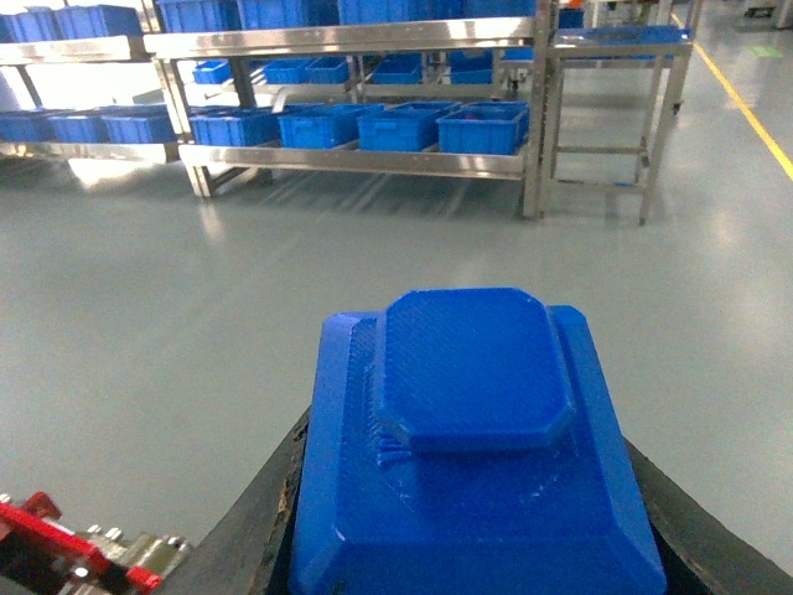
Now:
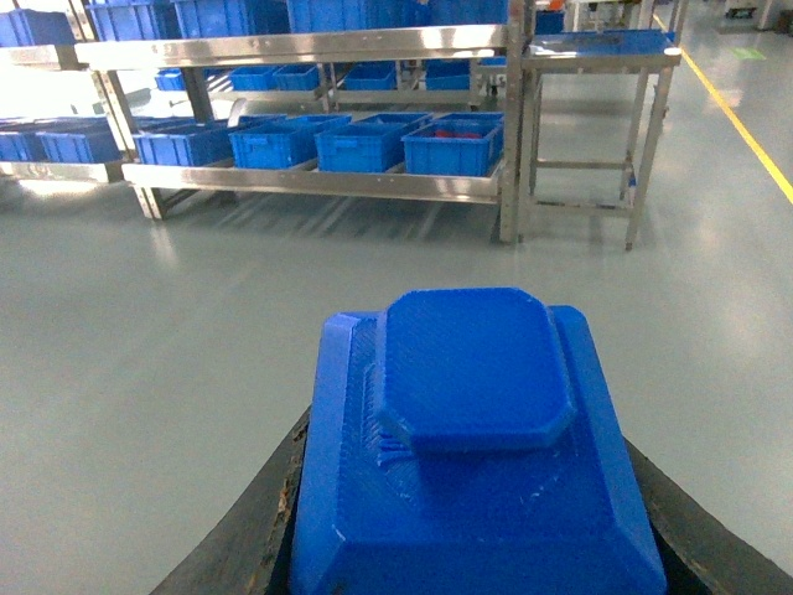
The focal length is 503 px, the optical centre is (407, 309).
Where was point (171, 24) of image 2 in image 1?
[233, 16]
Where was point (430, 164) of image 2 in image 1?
[462, 143]
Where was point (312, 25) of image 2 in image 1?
[360, 18]
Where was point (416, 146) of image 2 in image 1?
[450, 128]
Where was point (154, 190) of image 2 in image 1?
[204, 169]
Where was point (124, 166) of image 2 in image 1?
[180, 147]
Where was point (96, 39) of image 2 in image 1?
[162, 30]
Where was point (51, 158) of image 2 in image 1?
[114, 139]
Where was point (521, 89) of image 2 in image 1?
[544, 78]
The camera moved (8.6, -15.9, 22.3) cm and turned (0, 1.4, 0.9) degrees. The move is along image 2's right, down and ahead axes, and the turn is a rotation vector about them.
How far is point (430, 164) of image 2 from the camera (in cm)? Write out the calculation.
Same point in image 1: (462, 143)
Lens distortion: small
With the camera's turn undone = (462, 143) rotated by (0, -1.4, -0.9) degrees = (447, 143)
Parallax in y = 143 - 164 = -21 px
Pixels from centre = 143 - 309 = -166 px
Depth = (focal length * move down - pixels from centre * move ahead) / parallax = (503 * (-15.9) - (-166) * 22.3) / (-21) = (-7997.7 - (-3701.8)) / (-21) = -4295.9 / (-21) = 204.6 cm
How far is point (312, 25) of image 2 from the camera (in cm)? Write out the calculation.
Same point in image 1: (360, 18)
Lens distortion: small
With the camera's turn undone = (360, 18) rotated by (0, -1.4, -0.9) degrees = (343, 18)
Parallax in x = 343 - 312 = 31 px
Pixels from centre = 343 - 407 = -64 px
Depth = (focal length * move right - pixels from centre * move ahead) / parallax = (503 * 8.6 - (-64) * 22.3) / 31 = (4325.8 - (-1427.2)) / 31 = 5753 / 31 = 185.6 cm
